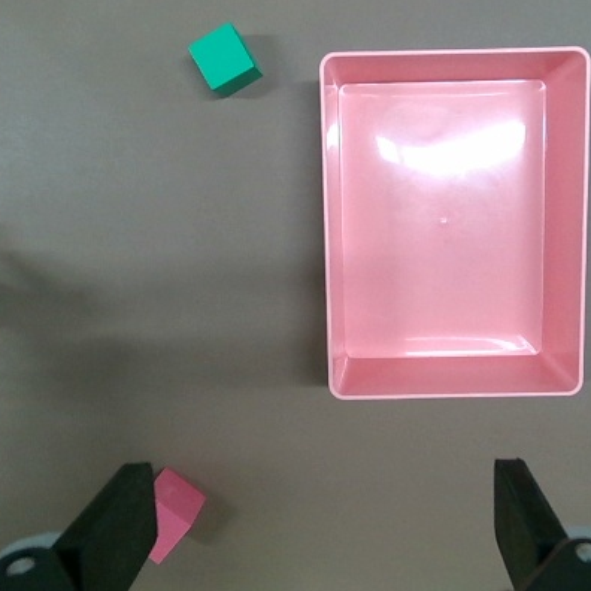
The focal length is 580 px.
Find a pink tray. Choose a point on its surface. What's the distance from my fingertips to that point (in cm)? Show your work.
Where the fingertips would meet: pixel (325, 469), depth ≈ 16.4 cm
Pink tray: pixel (457, 148), depth ≈ 61.4 cm
Ahead = object depth - fingertip depth = 61.4 - 16.4 = 45.0 cm
Right of the fingertips ≈ 11.1 cm
Down from the fingertips ≈ -17.7 cm
Distance = sqrt(ahead^2 + right^2 + down^2) = sqrt(45.0^2 + 11.1^2 + (-17.7)^2) = 49.6 cm
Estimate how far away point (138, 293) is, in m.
0.644
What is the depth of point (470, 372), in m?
0.601
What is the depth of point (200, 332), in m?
0.649
